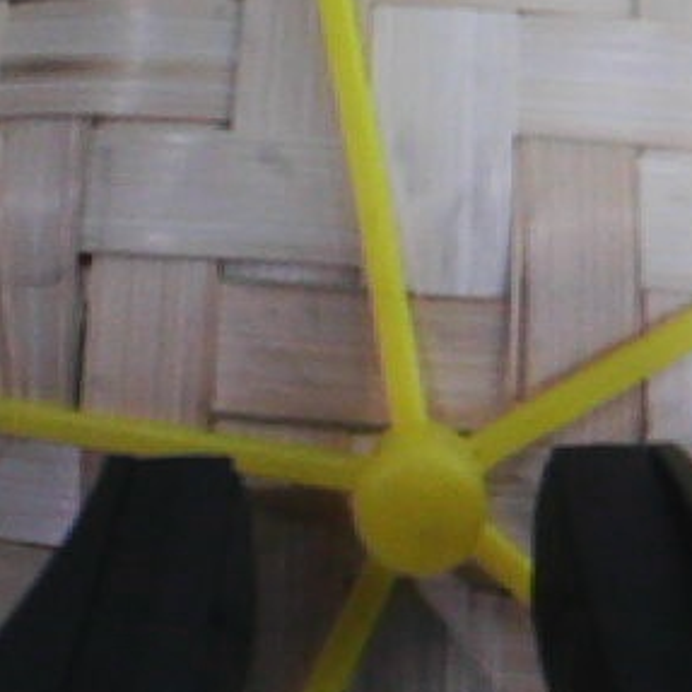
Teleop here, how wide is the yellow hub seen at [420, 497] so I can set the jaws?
1.4 cm
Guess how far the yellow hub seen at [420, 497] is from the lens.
12.5 cm
